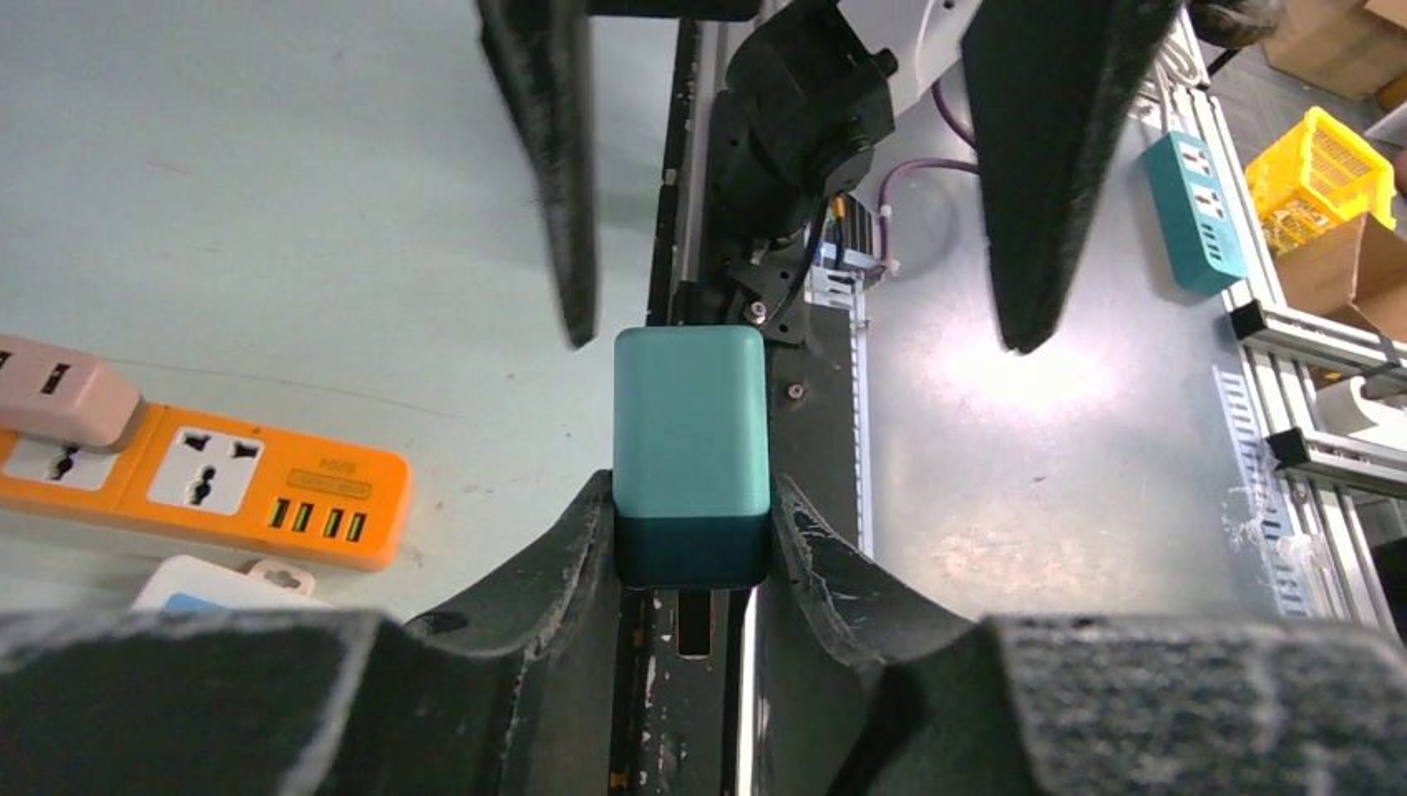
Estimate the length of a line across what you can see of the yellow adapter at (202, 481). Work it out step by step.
True span: about 5.3 cm
Edge pixels: (192, 539), (214, 414)
Span in pixels = sqrt((214 - 192)^2 + (539 - 414)^2) = 127 px
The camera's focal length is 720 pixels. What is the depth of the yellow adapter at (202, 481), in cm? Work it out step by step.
Depth = focal length * true span / span in pixels = 720 * 5.3 / 127 = 30.0 cm
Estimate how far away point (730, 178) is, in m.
0.45
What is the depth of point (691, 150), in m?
0.50
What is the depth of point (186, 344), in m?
0.34
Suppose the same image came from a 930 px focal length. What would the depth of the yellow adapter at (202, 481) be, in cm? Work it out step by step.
Depth = focal length * true span / span in pixels = 930 * 5.3 / 127 = 38.8 cm
